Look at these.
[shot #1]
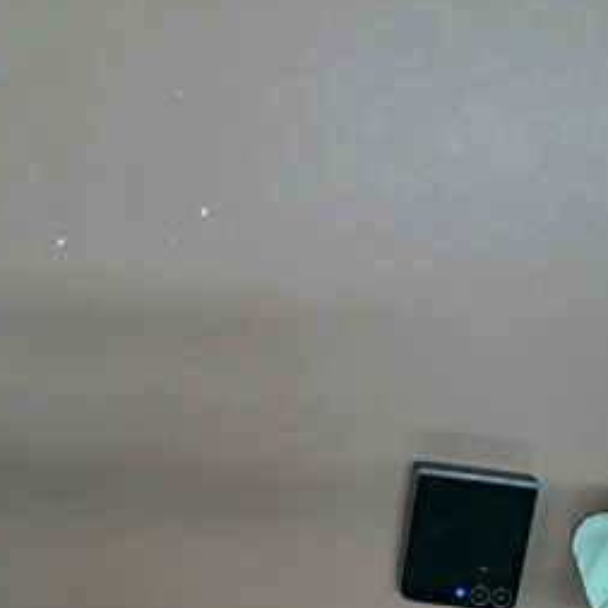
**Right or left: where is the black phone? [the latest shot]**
Right.

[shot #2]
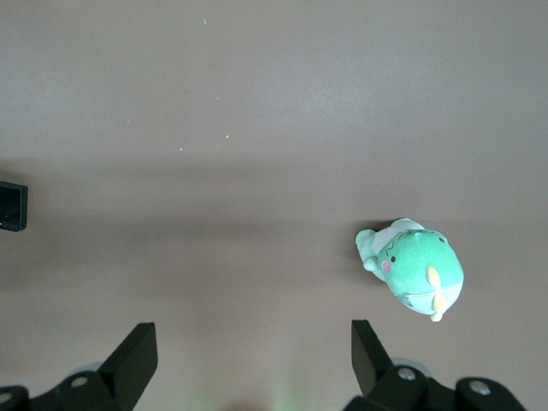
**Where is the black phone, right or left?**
Left.

